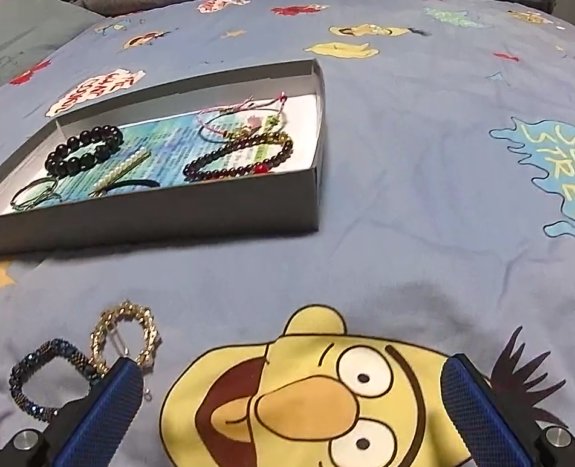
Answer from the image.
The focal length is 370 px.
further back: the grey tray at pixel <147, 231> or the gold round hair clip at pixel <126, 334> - the grey tray
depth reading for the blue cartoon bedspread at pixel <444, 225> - 7.2 in
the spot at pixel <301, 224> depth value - 7.2 in
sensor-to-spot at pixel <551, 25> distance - 24.5 in
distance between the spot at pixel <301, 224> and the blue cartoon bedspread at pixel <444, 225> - 2.9 in
